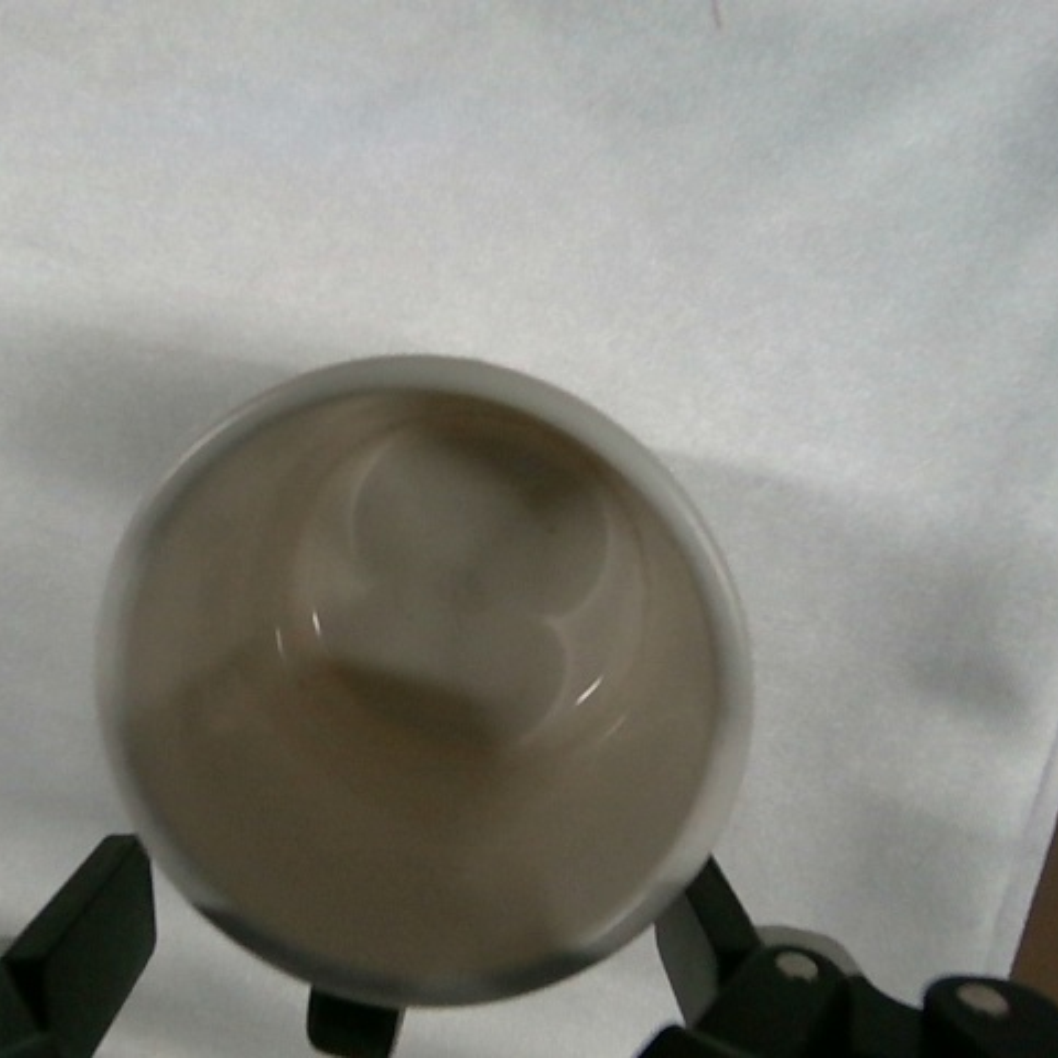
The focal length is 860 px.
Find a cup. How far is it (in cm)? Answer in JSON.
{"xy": [424, 655], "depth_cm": 19.2}
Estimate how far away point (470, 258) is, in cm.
19.7
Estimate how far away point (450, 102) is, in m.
0.194
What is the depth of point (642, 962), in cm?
20.2
